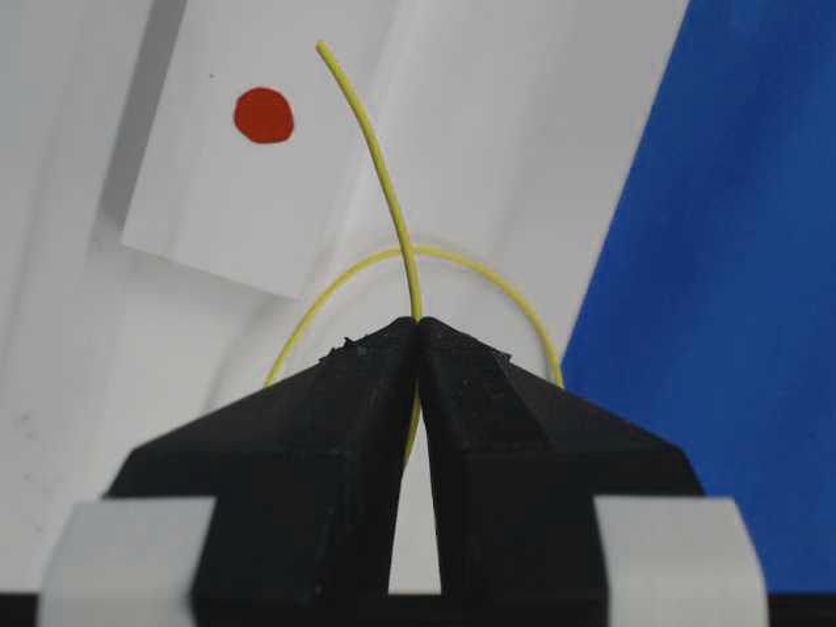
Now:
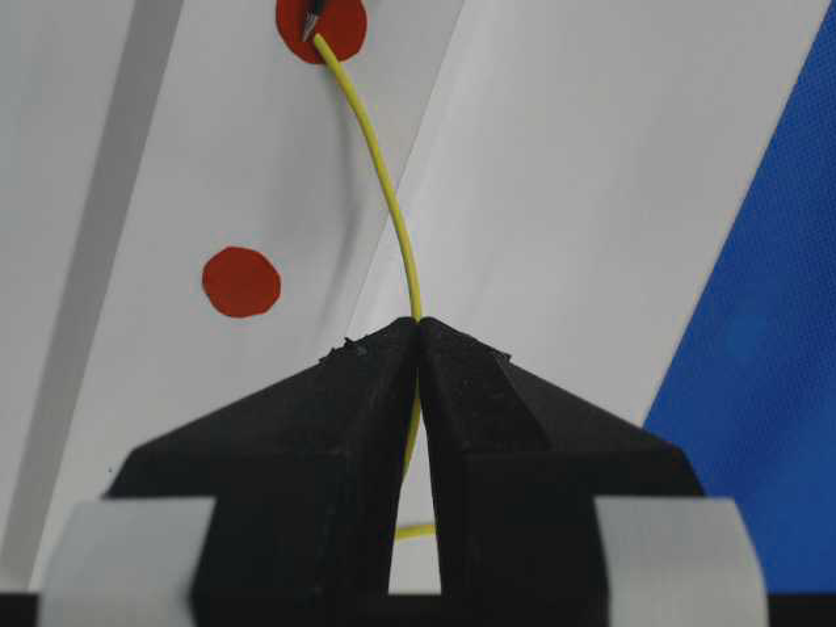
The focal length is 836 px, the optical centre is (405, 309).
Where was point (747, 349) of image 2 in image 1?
[738, 35]
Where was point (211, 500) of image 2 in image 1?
on the gripper
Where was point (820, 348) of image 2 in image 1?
[800, 36]
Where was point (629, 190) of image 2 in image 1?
out of view
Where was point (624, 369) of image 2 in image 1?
[636, 40]
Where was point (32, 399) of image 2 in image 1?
[135, 48]
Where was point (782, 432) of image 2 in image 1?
[773, 115]
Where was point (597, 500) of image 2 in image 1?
on the gripper
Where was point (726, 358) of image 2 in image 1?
[721, 43]
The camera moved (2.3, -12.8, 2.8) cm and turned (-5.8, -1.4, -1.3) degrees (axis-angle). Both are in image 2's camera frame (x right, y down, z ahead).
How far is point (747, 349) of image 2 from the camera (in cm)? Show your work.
Same point in image 1: (738, 35)
Lens distortion: small
Corrected for the turn = (738, 35) rotated by (5.8, 1.4, 1.3) degrees = (783, -57)
Shift in y = -57 - 349 = -406 px
Pixels from centre = -57 - 309 = -366 px
Depth = (focal length * move down - pixels from centre * move ahead) / shift = (836 * (-12.8) - (-366) * 2.8) / (-406) = (-10700.8 - (-1024.8)) / (-406) = -9676 / (-406) = 23.8 cm
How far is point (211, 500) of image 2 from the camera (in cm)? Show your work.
Same point in image 1: it moves with the camera, so can't triangulate
Depth by eye ≈ 6.9 cm
